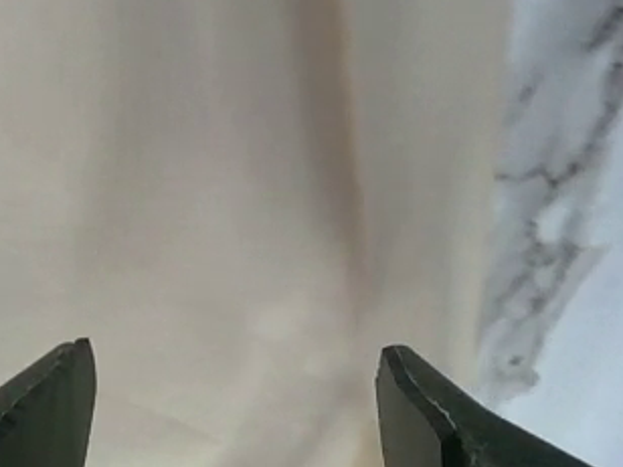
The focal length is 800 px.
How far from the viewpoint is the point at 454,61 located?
0.672ft

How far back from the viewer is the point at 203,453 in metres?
0.225

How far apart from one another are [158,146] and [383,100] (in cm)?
5.8

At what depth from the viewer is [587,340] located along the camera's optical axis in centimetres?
24.1

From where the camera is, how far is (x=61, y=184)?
19.3 centimetres

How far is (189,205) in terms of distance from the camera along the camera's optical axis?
20.2 centimetres

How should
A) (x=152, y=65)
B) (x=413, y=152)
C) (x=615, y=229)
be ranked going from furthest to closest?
(x=615, y=229) > (x=413, y=152) > (x=152, y=65)

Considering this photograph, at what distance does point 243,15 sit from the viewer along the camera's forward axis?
0.190m

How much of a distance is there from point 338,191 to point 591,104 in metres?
0.072

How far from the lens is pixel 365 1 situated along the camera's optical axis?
0.195 m

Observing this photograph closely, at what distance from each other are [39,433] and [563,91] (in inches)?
6.36

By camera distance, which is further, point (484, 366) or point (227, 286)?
point (484, 366)

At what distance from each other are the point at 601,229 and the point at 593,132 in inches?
1.13

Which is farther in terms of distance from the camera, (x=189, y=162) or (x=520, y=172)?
(x=520, y=172)

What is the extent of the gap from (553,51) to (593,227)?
52mm

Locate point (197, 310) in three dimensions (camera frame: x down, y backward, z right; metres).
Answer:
(0.021, -0.211, -0.031)

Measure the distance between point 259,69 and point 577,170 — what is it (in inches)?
3.64

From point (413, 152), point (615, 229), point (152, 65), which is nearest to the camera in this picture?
point (152, 65)

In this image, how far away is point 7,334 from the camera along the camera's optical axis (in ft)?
0.661

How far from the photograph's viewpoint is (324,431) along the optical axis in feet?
0.759

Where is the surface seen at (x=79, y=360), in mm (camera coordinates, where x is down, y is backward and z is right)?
(23, -138, -41)

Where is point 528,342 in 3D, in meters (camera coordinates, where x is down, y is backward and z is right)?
(0.032, -0.236, 0.064)
